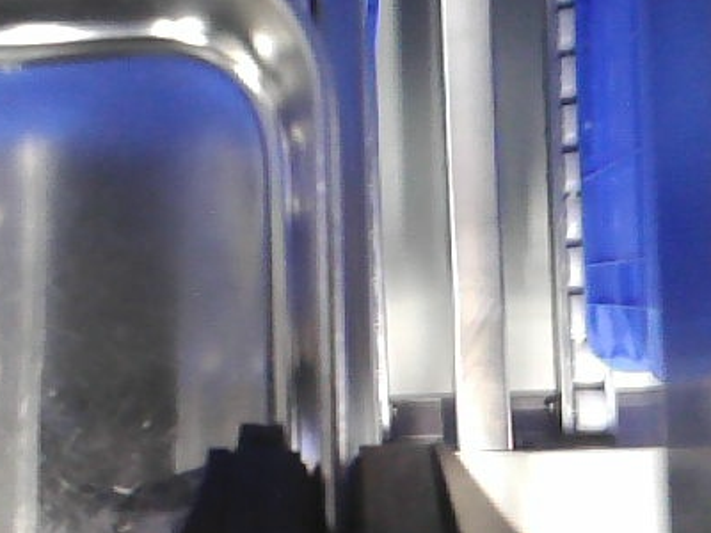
Quick check: how far is the surface at column 370, row 162 from the surface at column 143, row 453 in centimeters? Tell me briefly. -> 6.8 cm or so.
Say the depth of the surface at column 143, row 453. I need it in centimeters. Tell me briefly. -> Close to 16.0 cm.
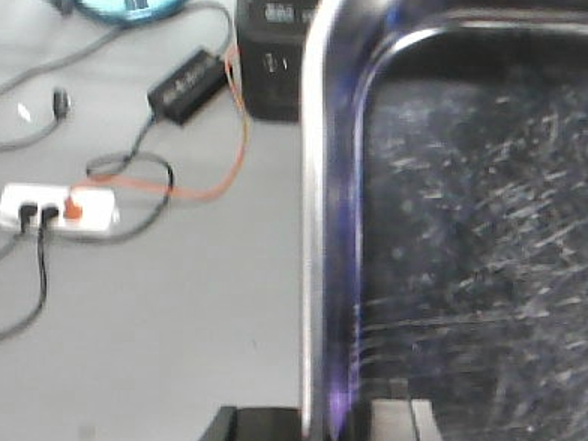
Quick check: how far is the surface at column 74, row 161 from the surface at column 480, row 425 in centimeters? Tell me briefly. -> 140.1 cm or so.
Say the depth of the surface at column 327, row 186. I need it in centimeters. Tell me briefly. -> Close to 16.1 cm.
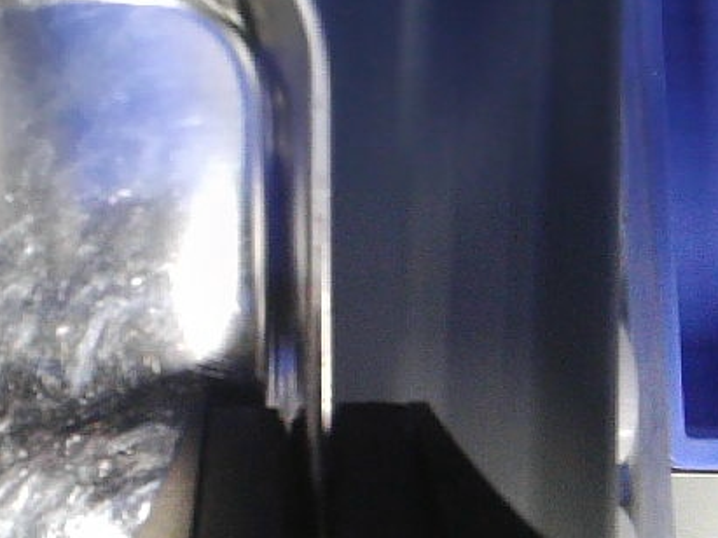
Quick check: how far is the surface at column 607, row 243 from the surface at column 159, row 62 in centimeters? Tell me briefly. -> 7.5 cm or so.
Say the depth of the surface at column 437, row 290. I need it in centimeters. Tell me briefly. -> Close to 13.9 cm.
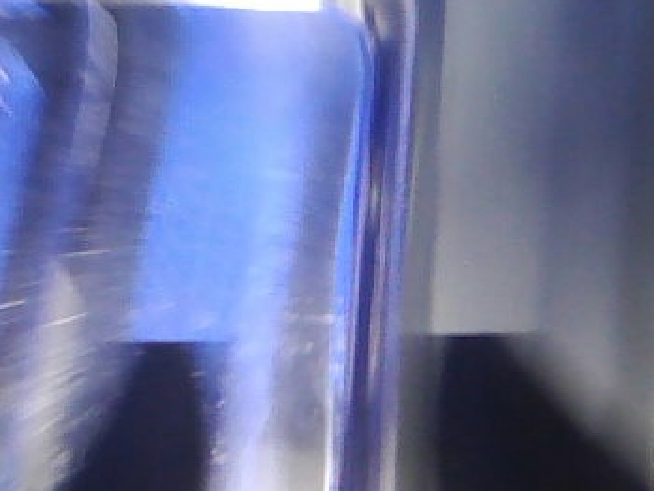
Quick check: how far is the surface at column 62, row 31 from the surface at column 555, row 185 in centimeters? Tell me briefly. -> 12.5 cm or so.
Say the depth of the surface at column 551, row 277. I need it in centimeters. Tell me briefly. -> Close to 22.2 cm.
